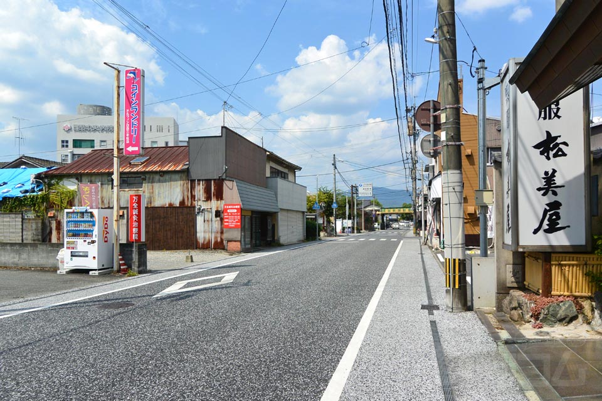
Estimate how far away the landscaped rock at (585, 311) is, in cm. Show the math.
Opposite edges: (583, 298), (589, 324)
Real size ≈ 37.8 cm
Apparent size = √((589 - 583)² + (324 - 298)²) = 27 px
Focal length ≈ 450 px
Depth = focal length × real size / apparent size = 450 × 37.8 / 27 = 630.0 cm
